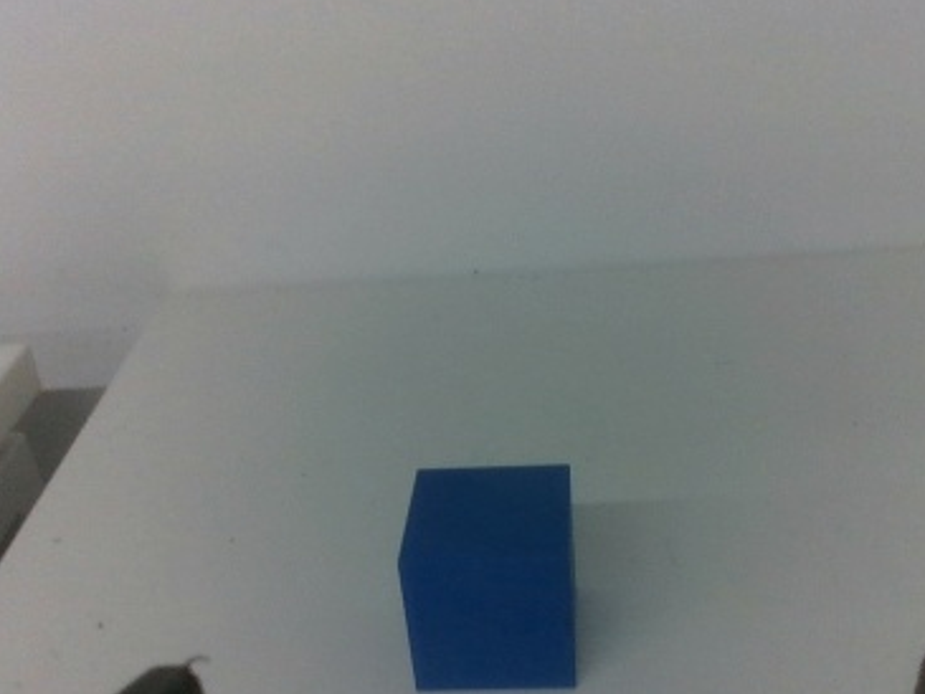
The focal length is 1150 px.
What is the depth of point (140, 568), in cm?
42.0
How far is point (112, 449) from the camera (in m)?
0.495
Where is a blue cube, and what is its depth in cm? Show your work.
Location: (487, 558)
Edges: (484, 470), (489, 688)
Span in the image = √((489 − 484)² + (688 − 470)²) = 218 px
Real span ≈ 6.7 cm
Depth = focal length × real span ÷ span in the image = 1150 × 6.7 ÷ 218 = 35.3 cm
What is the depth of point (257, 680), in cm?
36.6
